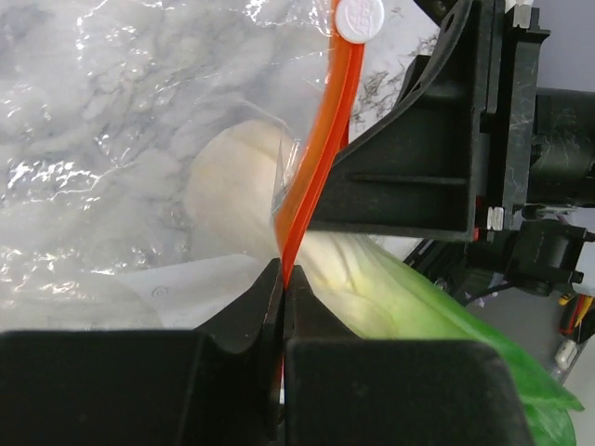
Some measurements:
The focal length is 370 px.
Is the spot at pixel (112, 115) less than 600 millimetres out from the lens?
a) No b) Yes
b) Yes
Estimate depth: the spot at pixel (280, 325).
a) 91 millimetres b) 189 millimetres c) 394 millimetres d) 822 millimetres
a) 91 millimetres
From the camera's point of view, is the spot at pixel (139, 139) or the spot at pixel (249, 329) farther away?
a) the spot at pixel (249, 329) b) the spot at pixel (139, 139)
b) the spot at pixel (139, 139)
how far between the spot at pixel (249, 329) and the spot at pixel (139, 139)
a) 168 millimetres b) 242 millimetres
b) 242 millimetres
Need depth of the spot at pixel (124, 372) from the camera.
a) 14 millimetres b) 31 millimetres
b) 31 millimetres
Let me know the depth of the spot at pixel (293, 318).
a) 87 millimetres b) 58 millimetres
a) 87 millimetres
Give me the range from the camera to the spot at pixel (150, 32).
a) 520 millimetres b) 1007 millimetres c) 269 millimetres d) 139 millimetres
c) 269 millimetres
